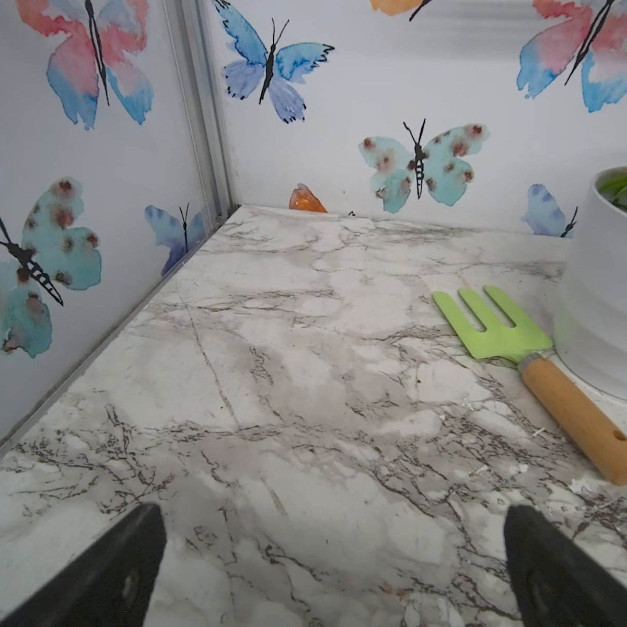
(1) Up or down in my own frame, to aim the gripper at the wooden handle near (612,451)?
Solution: Down.
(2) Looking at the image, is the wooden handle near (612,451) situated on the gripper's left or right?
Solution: Right.
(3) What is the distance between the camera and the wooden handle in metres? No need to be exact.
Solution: 0.19 metres.
